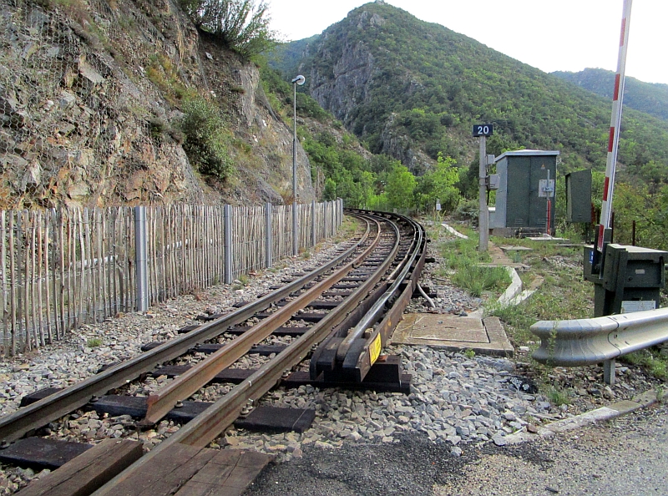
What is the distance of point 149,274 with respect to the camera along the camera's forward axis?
26.7ft

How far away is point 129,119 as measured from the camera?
40.5 feet

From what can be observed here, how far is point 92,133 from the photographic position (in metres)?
10.9

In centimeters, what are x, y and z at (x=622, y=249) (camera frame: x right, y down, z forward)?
(325, 1, 558)

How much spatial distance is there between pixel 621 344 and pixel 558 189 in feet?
70.4

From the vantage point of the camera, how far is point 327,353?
426cm

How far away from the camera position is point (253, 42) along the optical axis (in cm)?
2536

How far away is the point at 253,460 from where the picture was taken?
3078mm

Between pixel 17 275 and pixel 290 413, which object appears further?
pixel 17 275

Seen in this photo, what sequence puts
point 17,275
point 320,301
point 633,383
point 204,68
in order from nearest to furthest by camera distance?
point 633,383 < point 17,275 < point 320,301 < point 204,68

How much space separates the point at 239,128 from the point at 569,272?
17.3 meters

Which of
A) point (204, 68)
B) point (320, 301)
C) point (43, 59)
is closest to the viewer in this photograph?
point (320, 301)

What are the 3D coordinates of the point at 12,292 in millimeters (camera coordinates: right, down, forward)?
(-3580, 497, 5504)

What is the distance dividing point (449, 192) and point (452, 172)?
211 centimetres

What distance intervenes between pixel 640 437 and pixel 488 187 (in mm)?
12749

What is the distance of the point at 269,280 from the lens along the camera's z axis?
11.0 metres

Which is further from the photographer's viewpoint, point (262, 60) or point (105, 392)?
point (262, 60)

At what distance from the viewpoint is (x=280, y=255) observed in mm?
14500

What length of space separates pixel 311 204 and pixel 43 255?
12.7 metres

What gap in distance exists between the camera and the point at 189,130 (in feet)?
54.7

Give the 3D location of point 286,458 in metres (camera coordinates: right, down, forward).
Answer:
(-0.31, 1.36, 3.20)

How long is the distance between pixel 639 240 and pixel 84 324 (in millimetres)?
11717

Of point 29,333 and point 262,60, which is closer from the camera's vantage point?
point 29,333
